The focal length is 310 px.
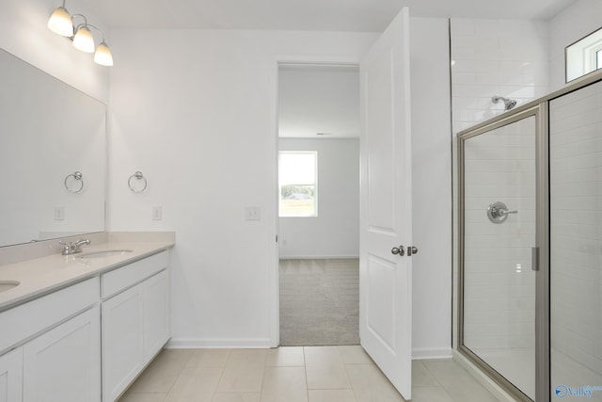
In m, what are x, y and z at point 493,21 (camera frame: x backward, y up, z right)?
(-2.47, 1.42, 1.52)

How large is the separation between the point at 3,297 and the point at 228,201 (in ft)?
5.28

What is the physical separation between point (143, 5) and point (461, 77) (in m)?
2.46

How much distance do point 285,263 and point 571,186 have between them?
5.30m

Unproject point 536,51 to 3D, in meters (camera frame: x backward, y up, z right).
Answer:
(-2.48, 1.18, 1.87)

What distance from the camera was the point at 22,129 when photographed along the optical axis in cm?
177

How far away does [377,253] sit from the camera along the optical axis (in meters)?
2.26

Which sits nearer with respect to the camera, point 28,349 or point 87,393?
point 28,349

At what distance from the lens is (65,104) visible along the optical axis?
83.0 inches

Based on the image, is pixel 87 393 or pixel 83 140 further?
pixel 83 140

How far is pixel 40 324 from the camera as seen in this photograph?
4.07 feet

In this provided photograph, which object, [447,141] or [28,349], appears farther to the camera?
[447,141]

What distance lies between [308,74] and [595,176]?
2736 millimetres

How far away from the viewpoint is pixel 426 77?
2502 mm

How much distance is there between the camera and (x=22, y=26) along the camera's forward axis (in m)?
1.77

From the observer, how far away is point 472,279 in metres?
2.33

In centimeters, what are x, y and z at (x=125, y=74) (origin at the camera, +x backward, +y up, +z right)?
(-258, 104, -145)

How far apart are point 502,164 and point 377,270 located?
110cm

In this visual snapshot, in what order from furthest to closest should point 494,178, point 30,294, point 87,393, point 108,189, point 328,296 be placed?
point 328,296 → point 108,189 → point 494,178 → point 87,393 → point 30,294

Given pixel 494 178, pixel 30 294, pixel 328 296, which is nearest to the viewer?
pixel 30 294

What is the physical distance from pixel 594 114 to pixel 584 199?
0.42 m

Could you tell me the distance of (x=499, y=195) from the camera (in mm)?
2121

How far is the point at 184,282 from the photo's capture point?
259cm
